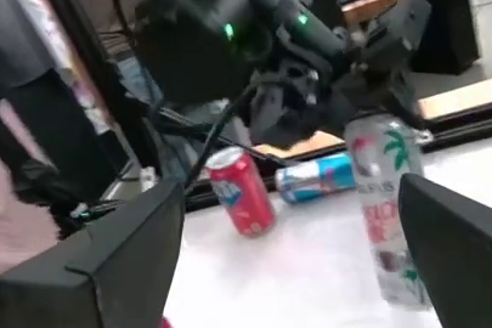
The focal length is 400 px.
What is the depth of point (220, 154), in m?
0.57
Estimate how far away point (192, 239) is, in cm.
63.2
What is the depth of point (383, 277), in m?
0.33
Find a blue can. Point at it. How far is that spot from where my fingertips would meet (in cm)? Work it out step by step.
Where the fingertips would meet: at (295, 195), depth ≈ 10.9 cm
Blue can: at (314, 179), depth ≈ 58.1 cm
Forward = object depth − fingertip depth = 58.1 − 10.9 = 47.2 cm
Right of the fingertips ≈ 7.3 cm
Down from the fingertips ≈ 5.6 cm
Total distance = √(forward² + right² + down²) = √(47.2² + 7.3² + 5.6²) = 48.1 cm
